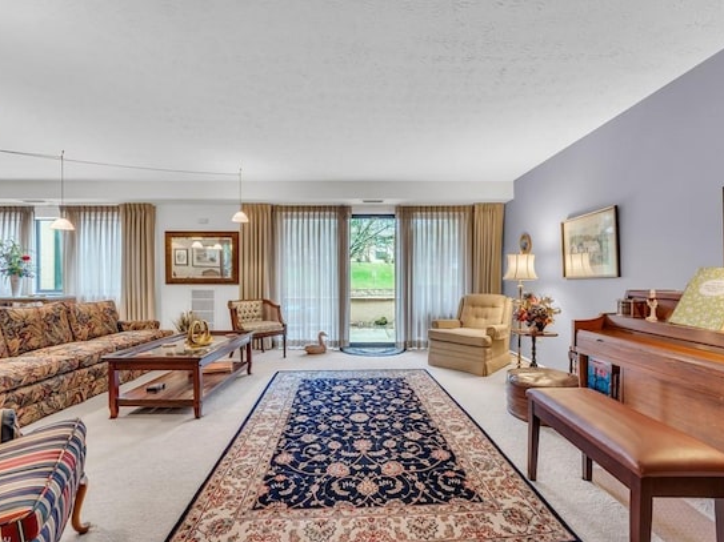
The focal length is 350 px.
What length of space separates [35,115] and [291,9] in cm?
285

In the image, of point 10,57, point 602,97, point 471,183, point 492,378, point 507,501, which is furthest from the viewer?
point 471,183

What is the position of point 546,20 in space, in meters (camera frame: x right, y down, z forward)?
(1.03, -1.41, 1.97)

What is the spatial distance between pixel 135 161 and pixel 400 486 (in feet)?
15.6

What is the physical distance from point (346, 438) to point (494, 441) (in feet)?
3.54

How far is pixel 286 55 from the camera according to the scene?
231 centimetres

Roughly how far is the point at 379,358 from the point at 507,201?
3.21 m

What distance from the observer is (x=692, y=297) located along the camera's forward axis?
2047 millimetres

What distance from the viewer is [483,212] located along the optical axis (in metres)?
5.73

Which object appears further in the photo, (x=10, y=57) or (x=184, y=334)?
(x=184, y=334)

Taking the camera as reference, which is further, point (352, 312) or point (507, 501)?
point (352, 312)

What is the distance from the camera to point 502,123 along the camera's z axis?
333cm

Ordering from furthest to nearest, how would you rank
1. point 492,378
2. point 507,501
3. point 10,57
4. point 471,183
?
point 471,183
point 492,378
point 10,57
point 507,501

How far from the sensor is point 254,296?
576 cm

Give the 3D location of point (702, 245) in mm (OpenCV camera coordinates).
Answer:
(2318, -172, 2381)

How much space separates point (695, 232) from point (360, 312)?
473 centimetres

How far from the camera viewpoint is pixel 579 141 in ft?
12.3

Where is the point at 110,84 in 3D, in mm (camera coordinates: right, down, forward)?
(-1899, -1406, 2664)

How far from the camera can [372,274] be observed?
6233 millimetres

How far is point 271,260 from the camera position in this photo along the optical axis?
584 centimetres

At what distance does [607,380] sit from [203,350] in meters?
3.40

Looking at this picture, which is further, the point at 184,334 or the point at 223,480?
the point at 184,334

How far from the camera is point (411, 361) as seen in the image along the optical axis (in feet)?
16.2
